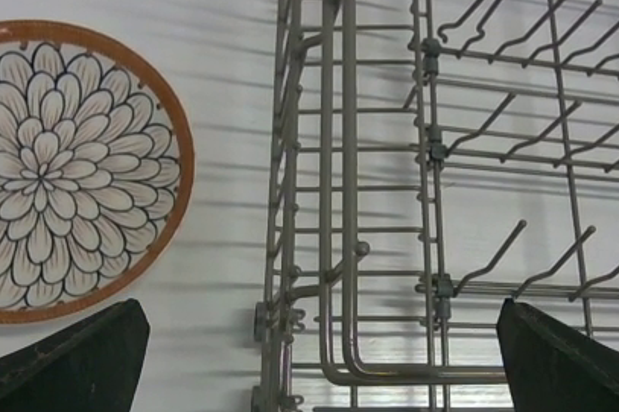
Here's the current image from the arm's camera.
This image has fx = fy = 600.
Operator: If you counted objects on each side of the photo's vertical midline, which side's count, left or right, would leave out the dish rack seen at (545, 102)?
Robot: left
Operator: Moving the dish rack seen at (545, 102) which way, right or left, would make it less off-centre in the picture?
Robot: left
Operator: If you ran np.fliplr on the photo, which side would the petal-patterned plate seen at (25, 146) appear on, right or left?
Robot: right
